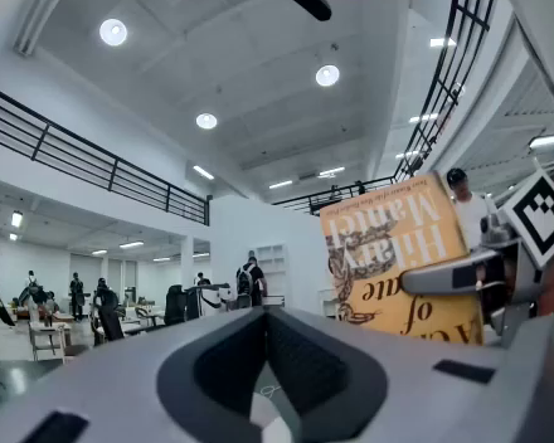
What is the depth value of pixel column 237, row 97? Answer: Around 4498 mm.
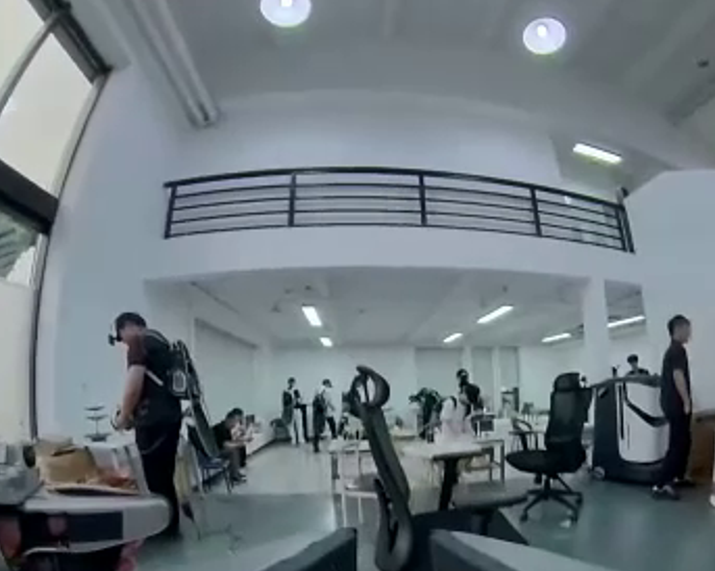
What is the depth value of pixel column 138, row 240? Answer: Around 3227 mm.
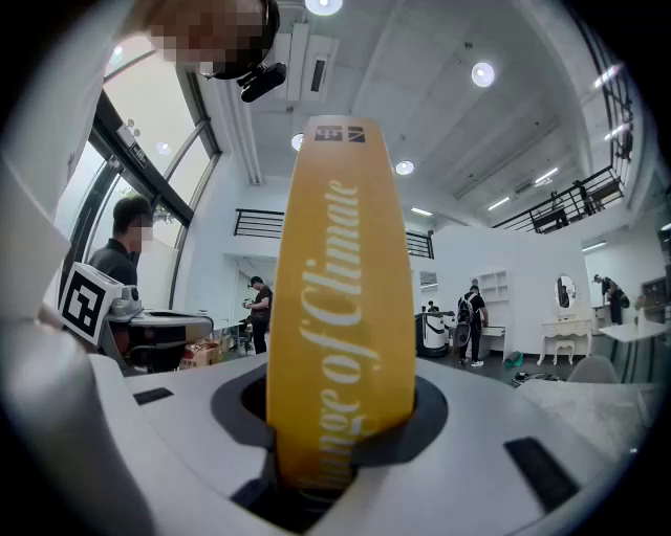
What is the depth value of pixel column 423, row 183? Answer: Around 5179 mm.
